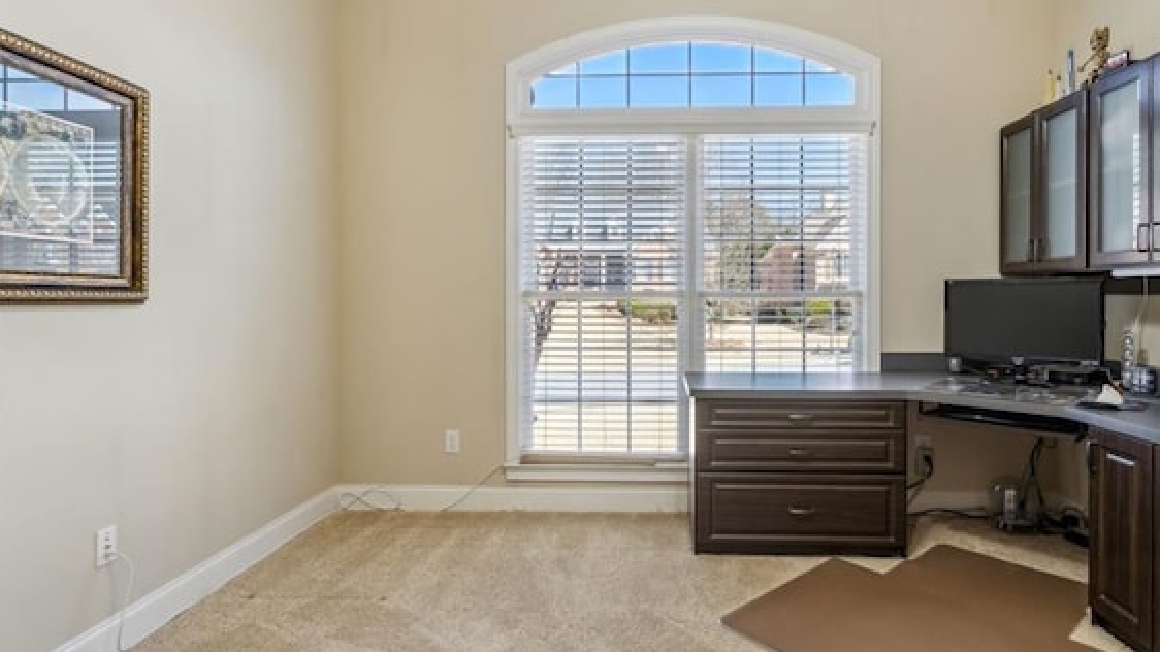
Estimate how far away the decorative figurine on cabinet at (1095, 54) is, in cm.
277.7
